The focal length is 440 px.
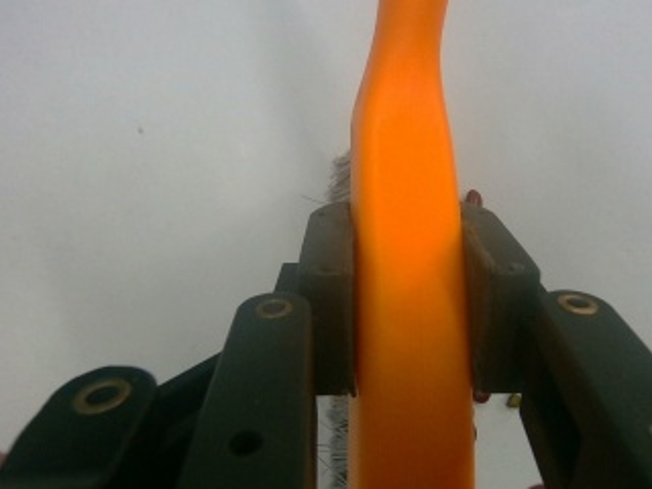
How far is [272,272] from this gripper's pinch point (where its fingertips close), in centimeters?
7.3

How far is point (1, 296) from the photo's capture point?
0.176 metres

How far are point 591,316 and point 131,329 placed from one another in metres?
0.154

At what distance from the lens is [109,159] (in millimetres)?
190

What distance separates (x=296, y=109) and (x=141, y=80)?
69mm

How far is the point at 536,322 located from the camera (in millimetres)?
70

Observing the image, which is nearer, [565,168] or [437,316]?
[437,316]

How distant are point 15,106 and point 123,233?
0.077 meters

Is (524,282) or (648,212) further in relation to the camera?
(648,212)

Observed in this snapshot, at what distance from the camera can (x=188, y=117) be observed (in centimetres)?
19.4

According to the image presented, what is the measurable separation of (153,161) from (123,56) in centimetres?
5.6

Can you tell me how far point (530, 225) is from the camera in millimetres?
172

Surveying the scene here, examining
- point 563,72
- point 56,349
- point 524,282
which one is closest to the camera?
point 524,282

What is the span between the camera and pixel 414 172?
0.261 feet

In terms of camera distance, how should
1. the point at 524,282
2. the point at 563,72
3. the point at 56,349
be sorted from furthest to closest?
the point at 563,72, the point at 56,349, the point at 524,282

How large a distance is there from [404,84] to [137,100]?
15.5 cm

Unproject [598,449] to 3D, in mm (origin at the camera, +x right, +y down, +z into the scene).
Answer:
(32, 24, 50)

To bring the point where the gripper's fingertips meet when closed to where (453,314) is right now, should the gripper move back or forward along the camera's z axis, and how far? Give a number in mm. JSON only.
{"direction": "back", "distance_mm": 29}

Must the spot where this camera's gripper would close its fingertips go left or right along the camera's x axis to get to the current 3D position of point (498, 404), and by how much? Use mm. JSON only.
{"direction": "right", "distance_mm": 43}

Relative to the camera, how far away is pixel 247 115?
0.631 ft

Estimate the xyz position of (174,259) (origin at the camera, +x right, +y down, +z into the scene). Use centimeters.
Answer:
(-5.8, 0.6, 17.6)

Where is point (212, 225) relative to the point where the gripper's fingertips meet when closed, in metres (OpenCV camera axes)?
(-0.063, -0.014, 0.068)

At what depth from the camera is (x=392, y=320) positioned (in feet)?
0.269

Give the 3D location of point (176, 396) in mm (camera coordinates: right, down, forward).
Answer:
(-22, 23, 68)

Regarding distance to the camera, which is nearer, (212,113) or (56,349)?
(56,349)

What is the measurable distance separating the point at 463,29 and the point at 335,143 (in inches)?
3.32

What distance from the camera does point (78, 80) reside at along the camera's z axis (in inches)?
7.93
